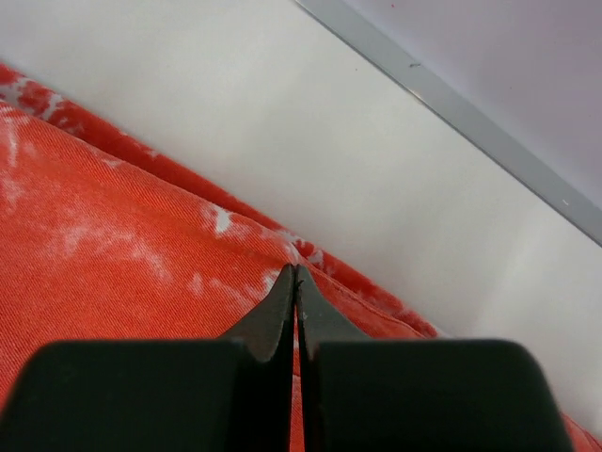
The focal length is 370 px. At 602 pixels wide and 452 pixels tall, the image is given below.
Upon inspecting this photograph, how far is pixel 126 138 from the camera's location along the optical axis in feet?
0.633

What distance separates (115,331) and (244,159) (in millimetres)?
109

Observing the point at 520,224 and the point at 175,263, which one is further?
the point at 520,224

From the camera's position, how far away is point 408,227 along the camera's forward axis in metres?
0.220

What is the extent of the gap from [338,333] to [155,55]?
0.193m

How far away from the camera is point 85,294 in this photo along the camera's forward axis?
0.172m

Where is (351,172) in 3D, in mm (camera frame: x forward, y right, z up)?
(217, 31, 32)

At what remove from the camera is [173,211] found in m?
0.171

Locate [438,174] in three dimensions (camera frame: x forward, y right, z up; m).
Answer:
(0.228, 0.087, 0.032)

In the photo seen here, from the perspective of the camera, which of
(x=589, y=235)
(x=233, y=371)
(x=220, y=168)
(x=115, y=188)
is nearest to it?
(x=233, y=371)

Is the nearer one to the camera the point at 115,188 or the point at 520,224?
the point at 115,188

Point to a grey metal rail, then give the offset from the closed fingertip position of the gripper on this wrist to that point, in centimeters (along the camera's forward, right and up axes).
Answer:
(451, 104), offset (9.1, 10.2, 10.1)

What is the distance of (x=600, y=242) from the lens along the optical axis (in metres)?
0.248

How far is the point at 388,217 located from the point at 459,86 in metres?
0.106

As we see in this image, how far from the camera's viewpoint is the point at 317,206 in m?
0.211

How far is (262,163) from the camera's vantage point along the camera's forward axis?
0.209 meters

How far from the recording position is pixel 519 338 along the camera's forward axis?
0.741ft

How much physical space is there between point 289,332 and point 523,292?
20.4cm
